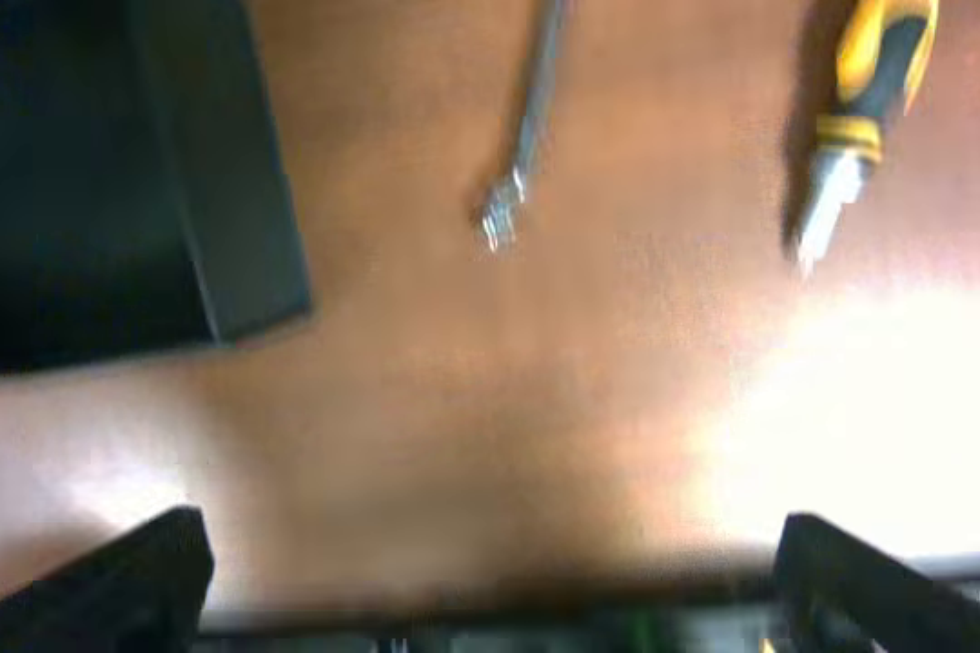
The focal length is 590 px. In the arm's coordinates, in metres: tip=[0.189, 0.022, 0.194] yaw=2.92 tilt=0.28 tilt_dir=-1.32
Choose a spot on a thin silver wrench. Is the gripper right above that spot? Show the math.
Thin silver wrench: at (510, 189)
Spot straight below the gripper: (547, 320)
Gap right in the image ≈ -0.019 m
Gap up in the image ≈ 0.064 m
Image right, in the arm's axes = (cos(yaw), sin(yaw)) = (cos(2.92), sin(2.92)) = (-0.976, 0.220)
Image up, in the arm's axes = (-sin(yaw), cos(yaw)) = (-0.220, -0.976)
Move = gap right × image right + gap up × image up = -0.019 × (-0.976, 0.220) + 0.064 × (-0.220, -0.976) = (0.004, -0.067) m
Target = tip + move = (0.189, 0.022) + (0.004, -0.067) = (0.193, -0.045) m
Distance to move = √(0.004² + (-0.067)²) = 0.067 m
Lined up (within 0.02 m)? 0.067 ≥ 0.02, so no
